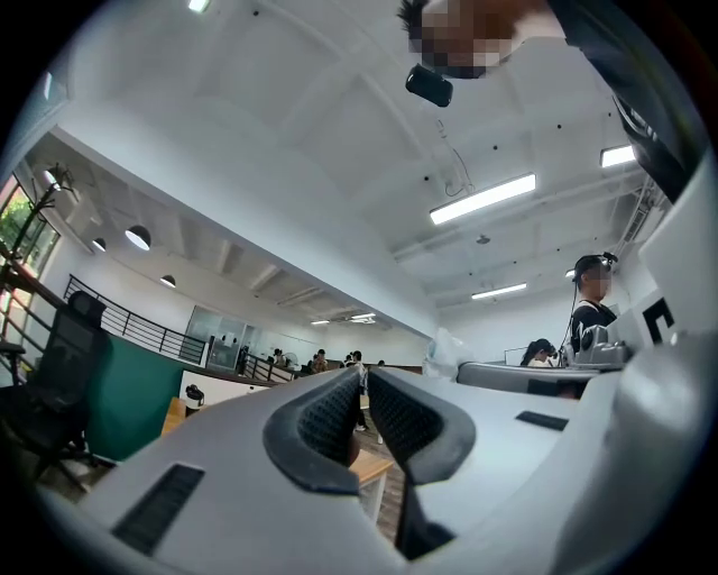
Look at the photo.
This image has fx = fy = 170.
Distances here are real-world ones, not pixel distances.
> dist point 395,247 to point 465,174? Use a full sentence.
distance from point 395,247 to point 465,174 is roughly 1.82 meters
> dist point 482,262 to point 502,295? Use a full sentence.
distance from point 482,262 to point 502,295 is roughly 1.56 meters
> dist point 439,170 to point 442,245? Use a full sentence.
distance from point 439,170 to point 442,245 is roughly 1.39 meters
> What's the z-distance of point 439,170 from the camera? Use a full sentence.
Measured from the camera, point 439,170 is 1.92 meters away.
